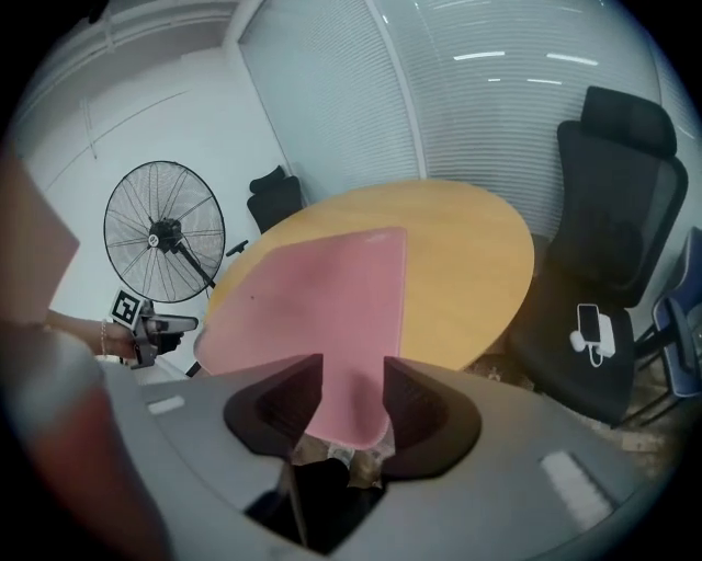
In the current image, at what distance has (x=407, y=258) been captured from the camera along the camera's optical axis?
0.289m

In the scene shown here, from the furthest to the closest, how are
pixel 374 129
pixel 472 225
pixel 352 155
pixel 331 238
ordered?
1. pixel 352 155
2. pixel 374 129
3. pixel 331 238
4. pixel 472 225

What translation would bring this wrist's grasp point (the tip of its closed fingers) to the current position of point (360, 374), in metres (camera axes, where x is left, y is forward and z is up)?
(-0.014, 0.052, -0.050)

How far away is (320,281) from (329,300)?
60mm

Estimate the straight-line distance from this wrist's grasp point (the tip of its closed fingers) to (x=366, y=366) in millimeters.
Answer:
74

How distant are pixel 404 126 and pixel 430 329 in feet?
2.851

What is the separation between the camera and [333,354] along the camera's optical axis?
0.185 metres

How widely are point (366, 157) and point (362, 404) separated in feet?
3.419

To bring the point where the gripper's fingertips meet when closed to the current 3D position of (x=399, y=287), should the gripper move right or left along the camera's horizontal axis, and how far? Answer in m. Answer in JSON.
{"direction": "right", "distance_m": 0.075}

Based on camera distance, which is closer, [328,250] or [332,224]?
[328,250]

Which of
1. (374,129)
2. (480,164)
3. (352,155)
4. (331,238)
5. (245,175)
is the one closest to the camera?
(331,238)

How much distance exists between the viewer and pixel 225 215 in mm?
1184

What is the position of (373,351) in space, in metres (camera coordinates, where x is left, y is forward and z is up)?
(-0.023, 0.174, -0.084)

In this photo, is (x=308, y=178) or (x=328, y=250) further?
(x=308, y=178)

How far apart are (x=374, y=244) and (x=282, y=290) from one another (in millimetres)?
213

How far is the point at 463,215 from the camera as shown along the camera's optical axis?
34.8 centimetres

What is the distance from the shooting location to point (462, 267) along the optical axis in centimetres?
23.0

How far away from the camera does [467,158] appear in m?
0.527

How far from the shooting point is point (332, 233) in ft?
1.564

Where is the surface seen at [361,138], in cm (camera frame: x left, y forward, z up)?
(-4.4, 74.8, 74.8)

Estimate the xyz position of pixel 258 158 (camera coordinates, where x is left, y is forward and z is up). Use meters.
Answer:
(0.859, 1.191, 1.067)

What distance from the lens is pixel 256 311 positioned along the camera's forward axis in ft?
0.971

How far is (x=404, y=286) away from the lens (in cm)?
23.8

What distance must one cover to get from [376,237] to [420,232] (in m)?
0.097

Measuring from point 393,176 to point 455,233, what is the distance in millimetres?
679

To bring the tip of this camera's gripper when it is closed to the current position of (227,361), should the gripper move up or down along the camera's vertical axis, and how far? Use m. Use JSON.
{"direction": "down", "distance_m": 0.090}

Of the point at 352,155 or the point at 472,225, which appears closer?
the point at 472,225
